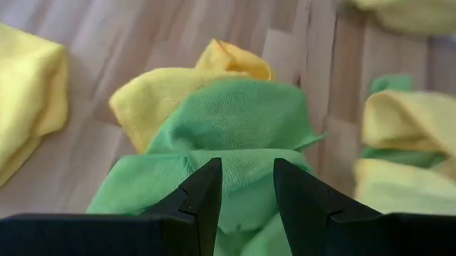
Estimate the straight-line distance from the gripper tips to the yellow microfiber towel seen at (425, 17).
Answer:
33.5 centimeters
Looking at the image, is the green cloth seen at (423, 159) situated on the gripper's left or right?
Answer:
right
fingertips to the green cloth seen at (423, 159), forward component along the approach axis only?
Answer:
10.1 centimeters
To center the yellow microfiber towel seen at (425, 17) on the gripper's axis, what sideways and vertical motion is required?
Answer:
right 23.4 centimeters / up 9.0 centimeters
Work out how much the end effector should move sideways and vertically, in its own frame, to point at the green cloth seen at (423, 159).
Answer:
right 17.6 centimeters / down 4.6 centimeters
